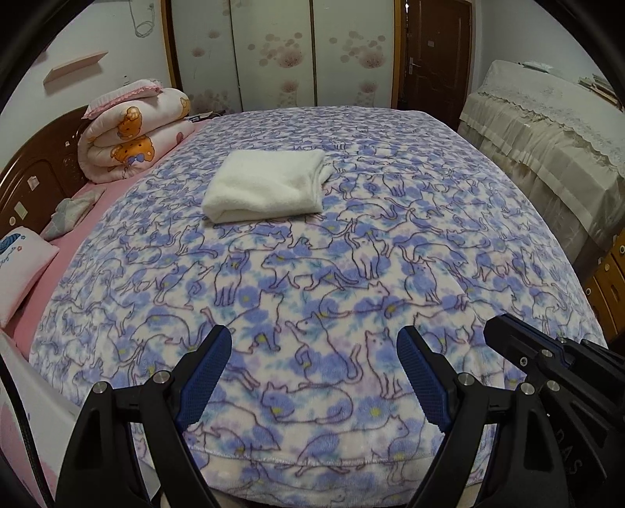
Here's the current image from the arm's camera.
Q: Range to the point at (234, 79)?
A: 164.3cm
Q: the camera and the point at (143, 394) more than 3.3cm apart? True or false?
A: true
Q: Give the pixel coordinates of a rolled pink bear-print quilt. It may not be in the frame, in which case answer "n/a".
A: (137, 137)
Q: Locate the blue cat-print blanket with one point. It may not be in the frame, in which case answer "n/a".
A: (313, 281)
